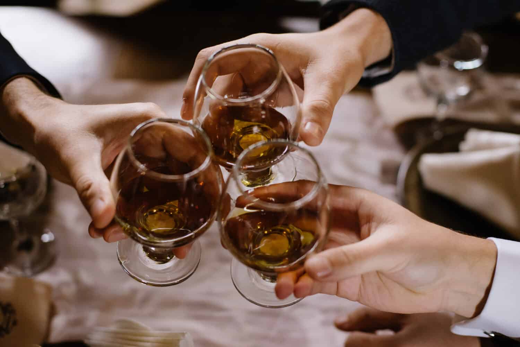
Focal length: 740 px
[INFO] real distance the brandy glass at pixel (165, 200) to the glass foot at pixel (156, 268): 4in
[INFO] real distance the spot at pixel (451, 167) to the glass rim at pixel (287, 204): 11in
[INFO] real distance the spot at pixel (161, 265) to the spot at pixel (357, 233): 6in
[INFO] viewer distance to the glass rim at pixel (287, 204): 19in
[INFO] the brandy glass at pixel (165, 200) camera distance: 20in
